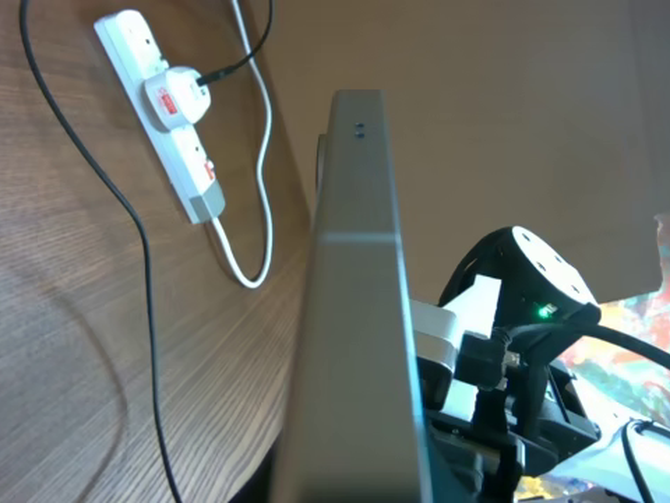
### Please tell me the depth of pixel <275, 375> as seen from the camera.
About 60.3 cm from the camera.

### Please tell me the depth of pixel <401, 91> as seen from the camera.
About 82.4 cm from the camera.

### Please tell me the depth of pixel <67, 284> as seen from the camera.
About 31.1 cm from the camera.

